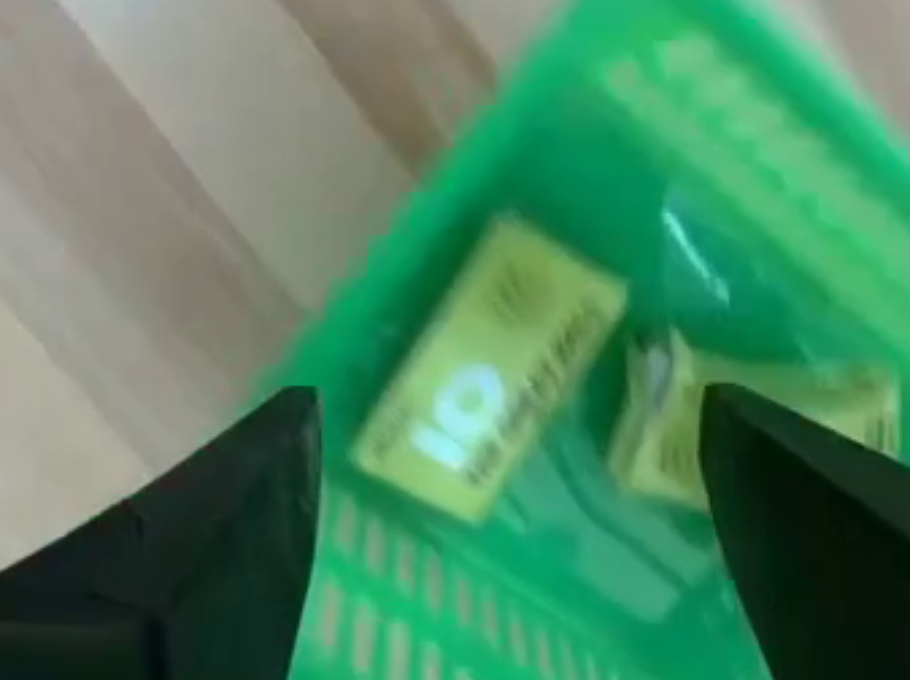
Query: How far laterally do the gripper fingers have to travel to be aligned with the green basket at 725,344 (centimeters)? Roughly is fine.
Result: right by 4 centimeters
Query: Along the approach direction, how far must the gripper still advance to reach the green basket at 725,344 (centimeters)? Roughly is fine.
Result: 6 centimeters
